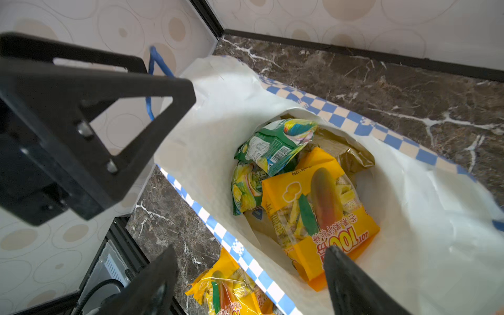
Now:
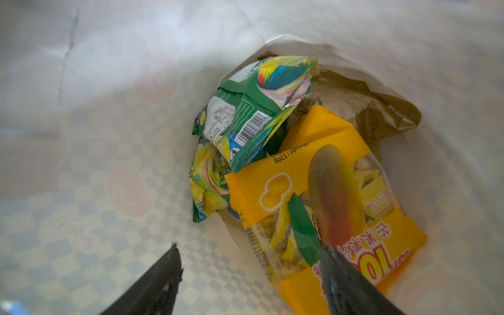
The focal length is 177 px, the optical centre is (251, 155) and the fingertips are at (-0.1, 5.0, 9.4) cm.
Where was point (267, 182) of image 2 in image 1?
[287, 186]
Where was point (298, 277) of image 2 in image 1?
[303, 242]
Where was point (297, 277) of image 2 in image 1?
[303, 242]
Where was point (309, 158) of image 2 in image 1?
[311, 174]
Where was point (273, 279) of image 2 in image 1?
[288, 245]
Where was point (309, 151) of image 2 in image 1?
[311, 170]
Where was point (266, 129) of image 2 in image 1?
[288, 155]
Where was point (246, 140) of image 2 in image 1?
[277, 160]
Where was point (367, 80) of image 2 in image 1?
[346, 137]
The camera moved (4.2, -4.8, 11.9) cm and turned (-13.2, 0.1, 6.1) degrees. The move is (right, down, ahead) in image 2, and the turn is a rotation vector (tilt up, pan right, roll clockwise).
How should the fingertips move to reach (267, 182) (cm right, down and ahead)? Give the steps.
In image 1: (287, 186)
Lens distortion: small
Corrected for the turn = (287, 186) rotated by (13.2, -0.1, -6.1) degrees = (287, 141)
Disparity in y = 141 - 182 = -41 px
Pixels from centre = 141 - 155 = -14 px
Depth = (focal length · move down - pixels from centre · move ahead) / disparity = (177 · (-4.8) - (-14) · 11.9) / (-41) = (-849.6 - (-166.6)) / (-41) = -683 / (-41) = 16.7 cm
Right of the camera = (x - centre x) · depth / focal length = (267 - 251) · 16.7 / 177 = 1.5 cm
Down from the camera = (y - centre y) · depth / focal length = (182 - 155) · 16.7 / 177 = 2.5 cm
Offset = (right, down, depth) - fingertips = (1.5, 2.5, 16.7) - (-0.1, 5.0, 9.4) = (1.6, -2.5, 7.3) cm
Would closing now pinch that exact spot? no
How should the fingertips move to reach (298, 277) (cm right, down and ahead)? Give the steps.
In image 1: (303, 242)
Lens distortion: small
Corrected for the turn = (303, 242) rotated by (13.2, -0.1, -6.1) degrees = (305, 190)
Disparity in y = 190 - 277 = -87 px
Pixels from centre = 190 - 155 = 35 px
Depth = (focal length · move down - pixels from centre · move ahead) / disparity = (177 · (-4.8) - 35 · 11.9) / (-87) = (-849.6 - 416.5) / (-87) = -1266.1 / (-87) = 14.6 cm
Right of the camera ≈ 3.8 cm
Down from the camera ≈ 9.5 cm
Offset = (right, down, depth) - fingertips = (3.8, 9.5, 14.6) - (-0.1, 5.0, 9.4) = (3.9, 4.5, 5.2) cm
Would closing now pinch that exact spot? no
